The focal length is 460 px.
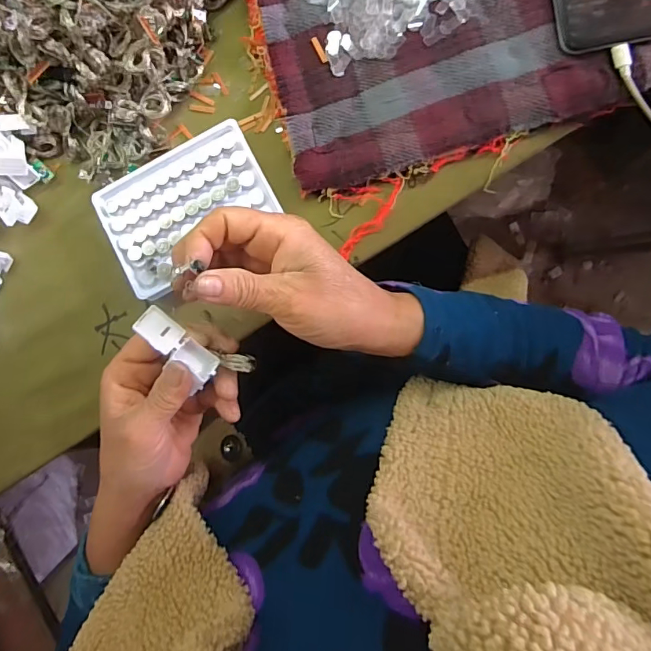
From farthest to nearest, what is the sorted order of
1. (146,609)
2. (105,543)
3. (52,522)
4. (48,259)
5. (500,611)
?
(52,522) → (48,259) → (105,543) → (146,609) → (500,611)

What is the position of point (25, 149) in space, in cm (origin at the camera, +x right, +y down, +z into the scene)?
(-25.2, -14.7, 34.0)

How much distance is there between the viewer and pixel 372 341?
0.279 metres

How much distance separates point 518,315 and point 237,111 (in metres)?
0.260

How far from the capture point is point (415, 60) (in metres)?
0.346

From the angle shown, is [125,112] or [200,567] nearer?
[200,567]

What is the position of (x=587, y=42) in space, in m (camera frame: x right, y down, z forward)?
(0.182, -0.204, 0.343)

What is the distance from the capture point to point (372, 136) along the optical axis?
0.350 m

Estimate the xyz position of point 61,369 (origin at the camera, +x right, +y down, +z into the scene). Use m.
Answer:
(-0.223, 0.037, 0.365)

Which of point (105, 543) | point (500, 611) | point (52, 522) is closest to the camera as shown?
point (500, 611)

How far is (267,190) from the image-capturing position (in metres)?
0.341

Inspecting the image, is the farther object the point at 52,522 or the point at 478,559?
the point at 52,522

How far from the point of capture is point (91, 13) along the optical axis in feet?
0.896

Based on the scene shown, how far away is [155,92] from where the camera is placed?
1.090 feet

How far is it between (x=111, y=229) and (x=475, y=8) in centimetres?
32.3

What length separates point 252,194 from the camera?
1.125ft

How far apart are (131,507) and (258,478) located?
0.295 ft

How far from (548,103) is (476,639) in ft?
1.123

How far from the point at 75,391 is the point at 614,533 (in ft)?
1.177

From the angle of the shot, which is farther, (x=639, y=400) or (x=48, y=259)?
(x=48, y=259)

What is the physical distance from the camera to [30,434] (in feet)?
1.212

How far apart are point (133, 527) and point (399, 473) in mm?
186

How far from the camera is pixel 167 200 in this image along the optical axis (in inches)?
13.21
